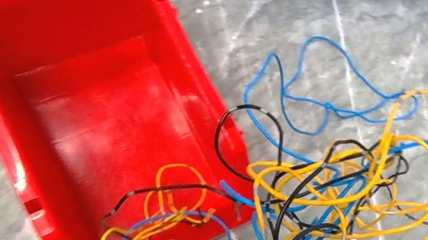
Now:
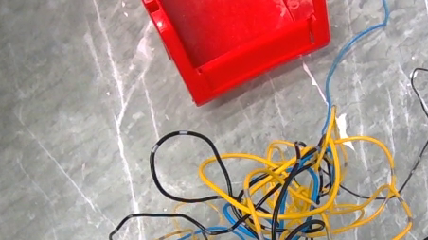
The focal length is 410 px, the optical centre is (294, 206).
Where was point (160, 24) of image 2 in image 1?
[41, 227]
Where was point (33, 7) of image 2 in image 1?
out of view
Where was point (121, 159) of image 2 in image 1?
out of view
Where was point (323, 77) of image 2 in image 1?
out of view
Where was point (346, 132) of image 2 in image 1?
out of view
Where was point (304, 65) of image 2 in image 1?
[231, 233]
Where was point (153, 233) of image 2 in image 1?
out of view
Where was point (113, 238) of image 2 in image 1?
out of view
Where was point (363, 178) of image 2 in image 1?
out of view
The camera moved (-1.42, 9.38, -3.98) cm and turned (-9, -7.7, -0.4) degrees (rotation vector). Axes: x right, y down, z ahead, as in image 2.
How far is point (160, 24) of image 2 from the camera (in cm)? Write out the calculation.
In image 1: (41, 227)
Lens distortion: small
Corrected for the turn = (41, 227) rotated by (9, 7.7, 0.4) degrees = (111, 162)
Shift in y = 162 - 24 = 138 px
Pixels from centre = 162 - 206 = -44 px
Depth = (focal length × move down - pixels from centre × move ahead) / shift = (410 × 9.38 - (-44) × (-3.98)) / 138 = (3845.8 - 175.12) / 138 = 3670.68 / 138 = 26.6 cm
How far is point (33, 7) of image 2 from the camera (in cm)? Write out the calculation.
In image 1: out of view, so can't triangulate
Depth ≈ 32.3 cm
